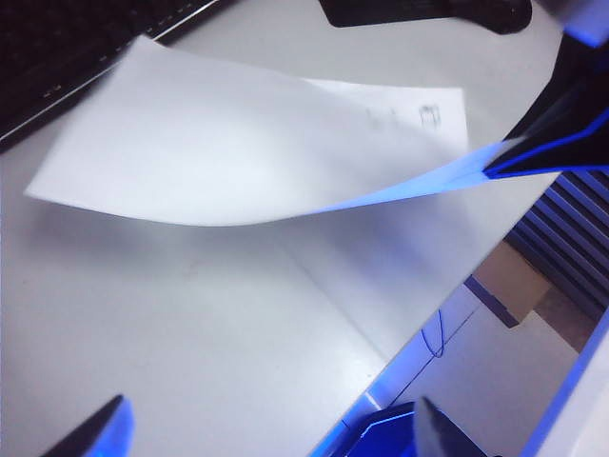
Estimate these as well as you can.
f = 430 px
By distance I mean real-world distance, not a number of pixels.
[request] Point (560, 108) and point (58, 378): distance? No need to be exact. Say it as you would aloud.
[reply] thirty-four centimetres
[request] Point (105, 38) and point (548, 216): distance? No need to be exact. Say it as you would aloud.
[reply] one hundred nineteen centimetres
[request] Point (76, 372) and point (327, 131): distance? No need to be exact. Say it as you would aloud.
[reply] twenty-seven centimetres
[request] Checking: how far is point (327, 131) from my camera right now? No need to be exact. Say it as you would aloud.
[reply] thirty-nine centimetres
